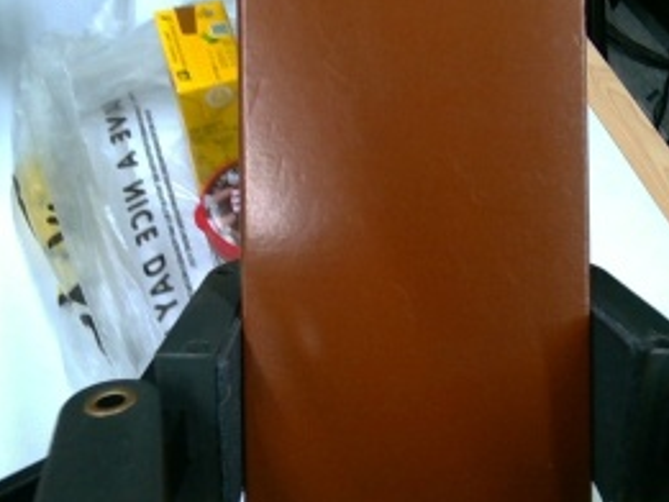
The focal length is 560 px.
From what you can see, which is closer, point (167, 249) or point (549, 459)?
point (549, 459)

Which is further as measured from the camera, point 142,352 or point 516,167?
point 142,352

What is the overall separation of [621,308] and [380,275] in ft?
0.113

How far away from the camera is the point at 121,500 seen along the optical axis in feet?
0.168

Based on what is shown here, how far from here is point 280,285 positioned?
0.078 metres

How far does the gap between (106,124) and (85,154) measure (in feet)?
0.304

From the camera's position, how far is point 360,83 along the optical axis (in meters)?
0.078

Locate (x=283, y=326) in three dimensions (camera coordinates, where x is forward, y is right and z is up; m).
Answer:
(0.078, -0.007, -0.011)

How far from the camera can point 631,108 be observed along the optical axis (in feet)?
1.584

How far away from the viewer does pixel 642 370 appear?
0.221 ft

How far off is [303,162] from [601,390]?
0.052 metres

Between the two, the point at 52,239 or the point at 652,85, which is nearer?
the point at 52,239

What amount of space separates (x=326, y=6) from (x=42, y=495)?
0.067 meters

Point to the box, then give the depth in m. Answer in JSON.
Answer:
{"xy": [413, 203], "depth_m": 0.078}

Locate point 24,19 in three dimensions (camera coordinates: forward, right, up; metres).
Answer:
(0.452, -0.247, 0.185)

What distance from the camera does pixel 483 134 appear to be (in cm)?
7.7

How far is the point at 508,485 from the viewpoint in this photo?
78 mm

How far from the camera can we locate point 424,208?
78 mm
